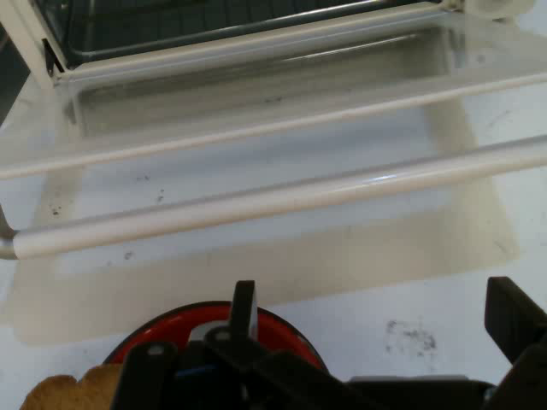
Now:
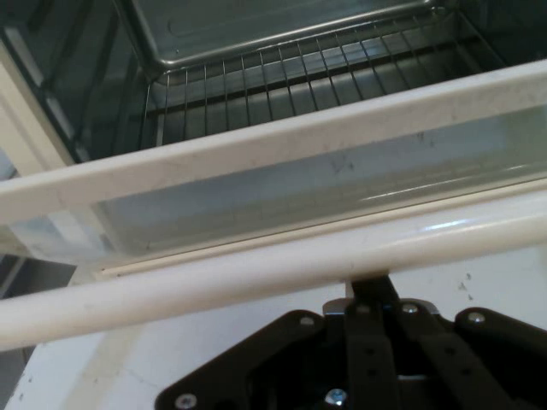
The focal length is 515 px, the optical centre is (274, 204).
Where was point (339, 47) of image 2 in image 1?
out of view
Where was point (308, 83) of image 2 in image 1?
out of view
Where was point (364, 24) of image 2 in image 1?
out of view
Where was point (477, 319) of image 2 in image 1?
on the gripper
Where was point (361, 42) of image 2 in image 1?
out of view
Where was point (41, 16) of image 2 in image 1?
out of view
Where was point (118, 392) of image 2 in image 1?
[63, 173]
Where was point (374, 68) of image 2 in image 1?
out of view
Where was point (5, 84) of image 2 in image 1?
out of view
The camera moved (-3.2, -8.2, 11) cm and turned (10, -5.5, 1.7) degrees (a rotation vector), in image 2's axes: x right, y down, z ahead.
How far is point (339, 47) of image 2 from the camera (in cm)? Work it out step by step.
In image 1: out of view, so can't triangulate
Depth ≈ 60.8 cm
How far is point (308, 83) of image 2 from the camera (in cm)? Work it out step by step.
In image 1: out of view, so can't triangulate
Depth ≈ 58.7 cm
